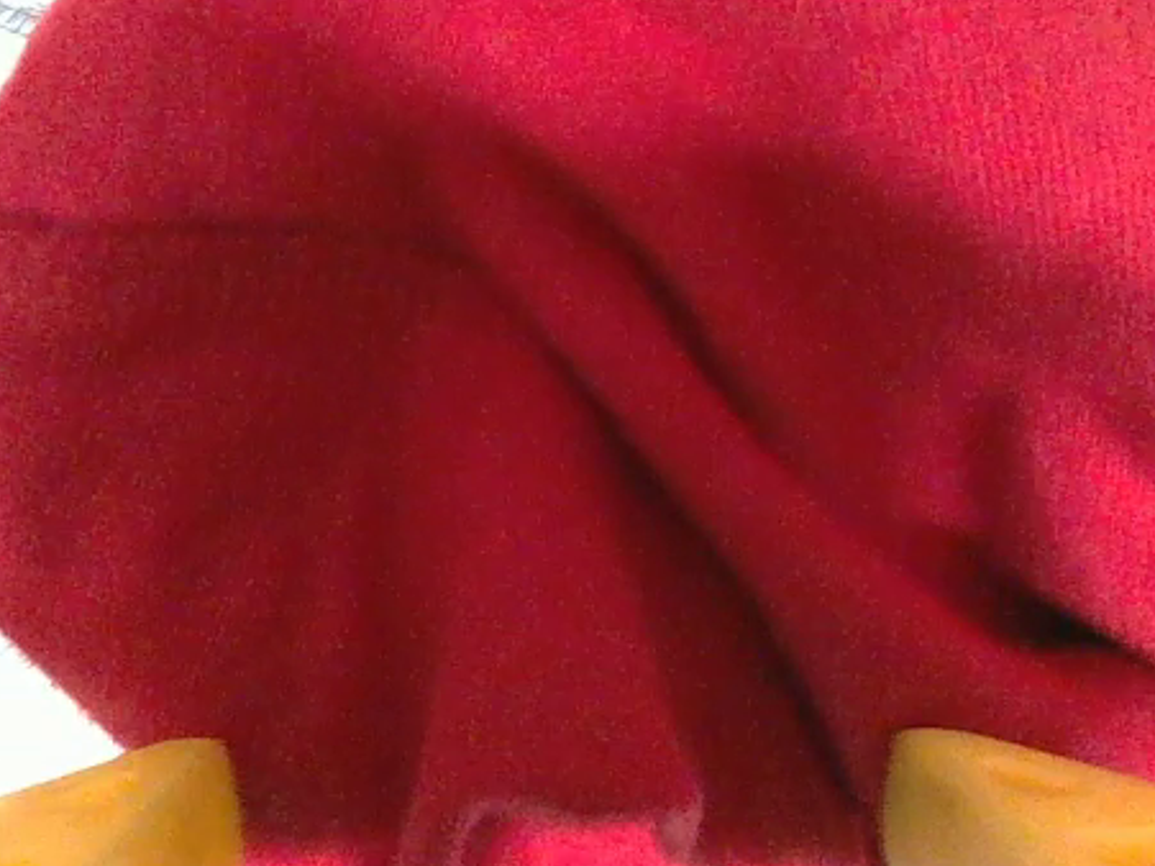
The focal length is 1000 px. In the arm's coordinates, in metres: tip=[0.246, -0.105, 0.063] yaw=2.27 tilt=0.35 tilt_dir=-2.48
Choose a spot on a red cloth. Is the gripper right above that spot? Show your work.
Red cloth: at (615, 311)
Going straight down, the gripper lands at: (560, 779)
Error right in the image ≈ 0.007 m
Error up in the image ≈ 0.044 m
Image right, in the arm's axes = (cos(yaw), sin(yaw)) = (cos(2.27), sin(2.27)) = (-0.644, 0.765)
Image up, in the arm's axes = (-sin(yaw), cos(yaw)) = (-0.765, -0.644)
Move = error right * image right + error up * image up = 0.007 * (-0.644, 0.765) + 0.044 * (-0.765, -0.644) = (-0.038, -0.023) m
Target = tip + move = (0.246, -0.105) + (-0.038, -0.023) = (0.208, -0.128) m
Distance to move = sqrt((-0.038)^2 + (-0.023)^2) = 0.044 m
Lined up (within 0.02 m)? 0.044 >= 0.02, so no
